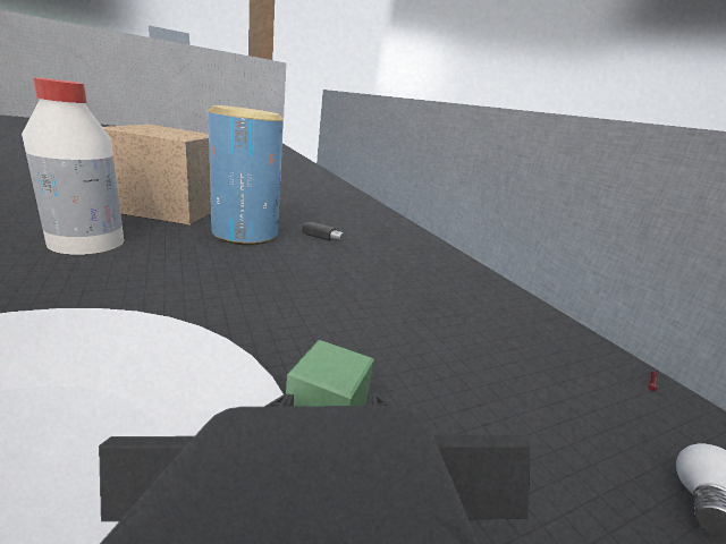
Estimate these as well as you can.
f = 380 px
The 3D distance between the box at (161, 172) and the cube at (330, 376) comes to 12.5 inches.
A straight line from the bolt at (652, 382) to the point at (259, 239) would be 13.1 inches long.
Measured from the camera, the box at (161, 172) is 14.9 inches away.
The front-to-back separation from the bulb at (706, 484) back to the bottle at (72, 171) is 4.8 inches.
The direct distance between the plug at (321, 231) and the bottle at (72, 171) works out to 8.6 inches.
